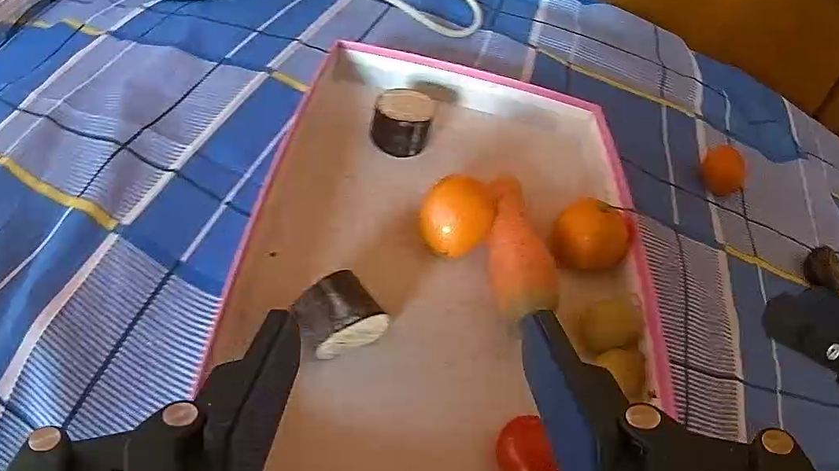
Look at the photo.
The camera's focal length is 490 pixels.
| the orange fruit at (x=459, y=207) physical width | 4 cm. |
| the red tomato at (x=524, y=455) compared to the orange fruit at (x=459, y=207), nearer | The red tomato. |
| the yellowish fruit at (x=625, y=363) depth value | 19 cm. |
